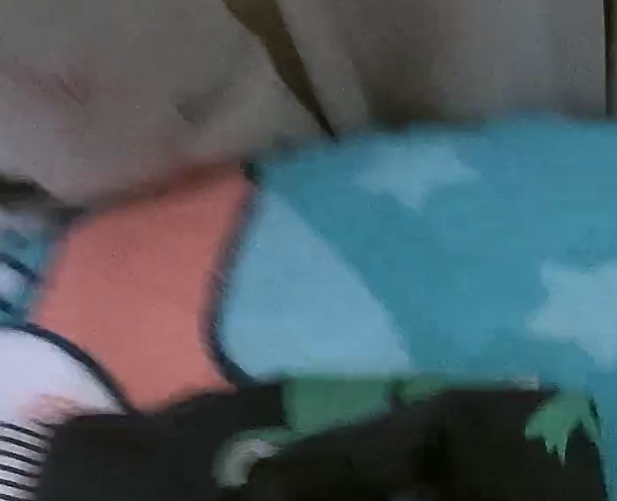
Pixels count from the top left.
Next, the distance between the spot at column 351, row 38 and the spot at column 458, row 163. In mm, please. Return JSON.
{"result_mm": 86}
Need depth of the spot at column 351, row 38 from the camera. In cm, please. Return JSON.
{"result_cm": 27.3}
